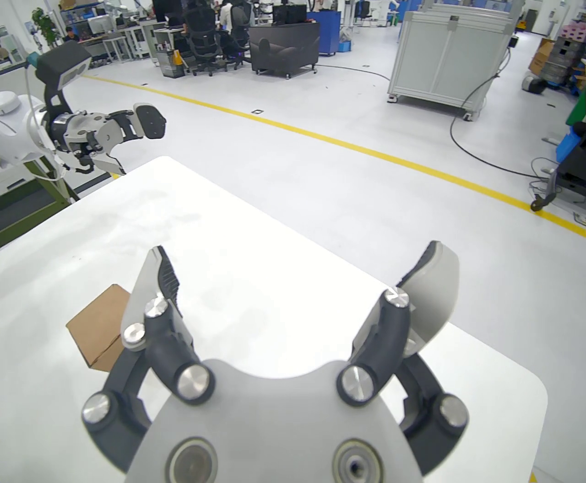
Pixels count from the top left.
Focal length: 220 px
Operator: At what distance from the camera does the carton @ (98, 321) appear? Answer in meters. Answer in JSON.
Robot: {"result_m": 0.28}
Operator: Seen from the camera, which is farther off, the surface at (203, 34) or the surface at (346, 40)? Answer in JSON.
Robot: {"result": "surface at (346, 40)"}
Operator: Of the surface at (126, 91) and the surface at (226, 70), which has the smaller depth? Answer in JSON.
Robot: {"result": "surface at (126, 91)"}
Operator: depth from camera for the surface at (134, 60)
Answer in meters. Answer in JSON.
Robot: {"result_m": 3.87}
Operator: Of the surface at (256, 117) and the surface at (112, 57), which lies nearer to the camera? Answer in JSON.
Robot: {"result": "surface at (256, 117)"}
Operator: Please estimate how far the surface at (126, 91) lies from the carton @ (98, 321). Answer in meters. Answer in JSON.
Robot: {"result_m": 3.78}
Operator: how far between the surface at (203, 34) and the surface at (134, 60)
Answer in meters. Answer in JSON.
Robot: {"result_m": 1.95}
